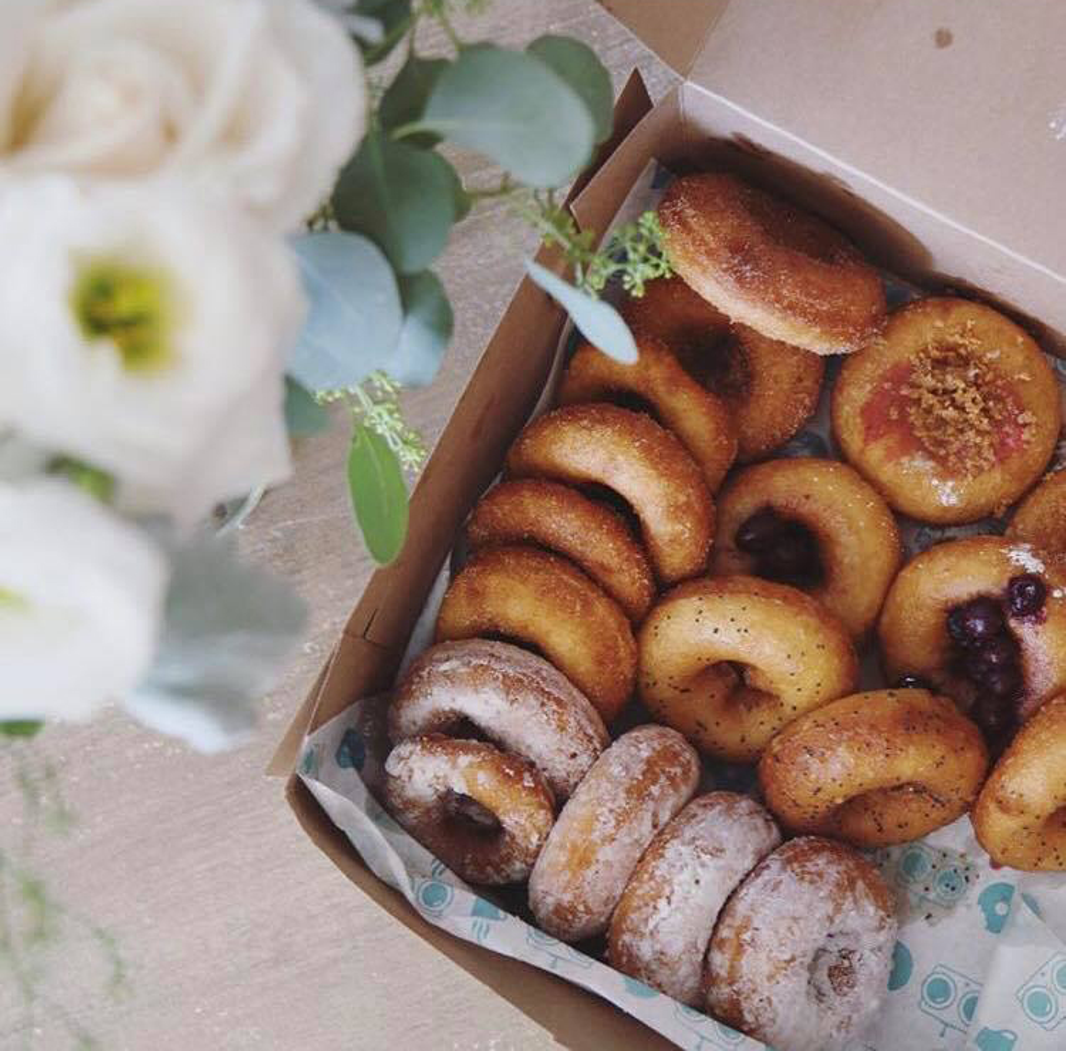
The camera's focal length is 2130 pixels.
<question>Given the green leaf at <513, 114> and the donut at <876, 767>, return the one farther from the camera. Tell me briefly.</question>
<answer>The donut, by depth.</answer>
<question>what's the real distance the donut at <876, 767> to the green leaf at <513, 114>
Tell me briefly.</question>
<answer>Looks like 31.7 cm.</answer>
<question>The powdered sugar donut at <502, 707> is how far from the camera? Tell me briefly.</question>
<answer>75.0 cm from the camera.</answer>
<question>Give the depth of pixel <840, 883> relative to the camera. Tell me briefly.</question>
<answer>Around 74.6 cm.</answer>
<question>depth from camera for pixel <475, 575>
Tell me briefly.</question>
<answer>77.2 cm, roughly.</answer>
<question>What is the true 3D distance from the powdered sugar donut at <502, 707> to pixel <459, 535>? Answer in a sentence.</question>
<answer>My estimate is 9.0 cm.</answer>
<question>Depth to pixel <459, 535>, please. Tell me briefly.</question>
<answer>Estimated at 81.4 cm.</answer>
